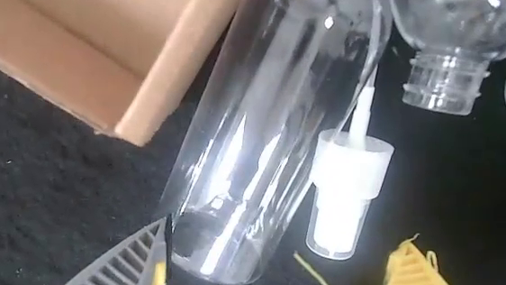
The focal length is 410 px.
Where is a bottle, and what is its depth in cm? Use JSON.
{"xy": [308, 37], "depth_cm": 12.1}
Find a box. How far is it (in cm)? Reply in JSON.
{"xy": [110, 38], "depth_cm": 15.4}
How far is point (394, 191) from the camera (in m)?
0.15
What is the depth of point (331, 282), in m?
0.17
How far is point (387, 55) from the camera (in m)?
0.14
